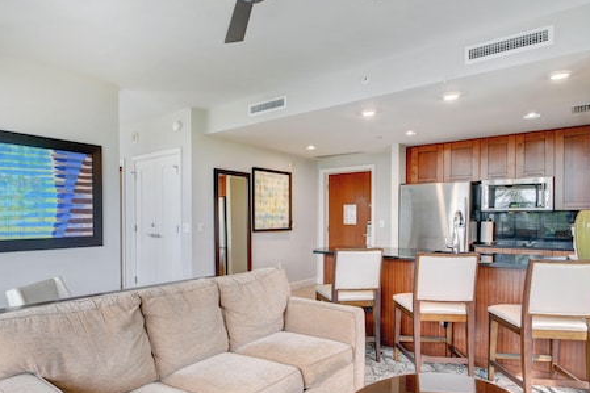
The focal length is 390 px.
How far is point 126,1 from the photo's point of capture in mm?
2331

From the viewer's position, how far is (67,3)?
7.52ft

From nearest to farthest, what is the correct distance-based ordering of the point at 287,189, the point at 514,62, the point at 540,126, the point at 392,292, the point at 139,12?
the point at 139,12 → the point at 514,62 → the point at 392,292 → the point at 540,126 → the point at 287,189

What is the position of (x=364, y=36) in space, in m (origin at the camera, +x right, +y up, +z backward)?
(0.50, 1.19, -2.99)

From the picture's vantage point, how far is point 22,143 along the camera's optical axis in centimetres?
300

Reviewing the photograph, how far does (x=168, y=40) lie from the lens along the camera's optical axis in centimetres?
287

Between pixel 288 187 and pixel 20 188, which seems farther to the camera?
pixel 288 187

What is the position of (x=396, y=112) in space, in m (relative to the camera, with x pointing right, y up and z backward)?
(0.98, 0.83, -4.04)

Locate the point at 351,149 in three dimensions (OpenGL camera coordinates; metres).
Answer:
(0.84, 0.73, -6.19)

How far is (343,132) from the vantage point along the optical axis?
16.1 ft

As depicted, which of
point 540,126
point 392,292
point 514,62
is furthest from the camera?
point 540,126

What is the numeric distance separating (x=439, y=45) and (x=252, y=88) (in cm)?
180

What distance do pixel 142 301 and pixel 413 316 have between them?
2019 mm

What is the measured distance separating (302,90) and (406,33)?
4.07 feet

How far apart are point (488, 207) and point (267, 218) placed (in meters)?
2.94

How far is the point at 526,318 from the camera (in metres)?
2.63

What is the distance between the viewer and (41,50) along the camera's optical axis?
290cm

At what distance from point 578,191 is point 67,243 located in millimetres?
5466

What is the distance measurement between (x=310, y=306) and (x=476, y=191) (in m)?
3.74

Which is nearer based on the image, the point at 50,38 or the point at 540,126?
the point at 50,38

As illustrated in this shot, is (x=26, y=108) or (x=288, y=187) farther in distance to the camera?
(x=288, y=187)

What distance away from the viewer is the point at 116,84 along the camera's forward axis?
3.74 meters

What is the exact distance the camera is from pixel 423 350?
11.4ft
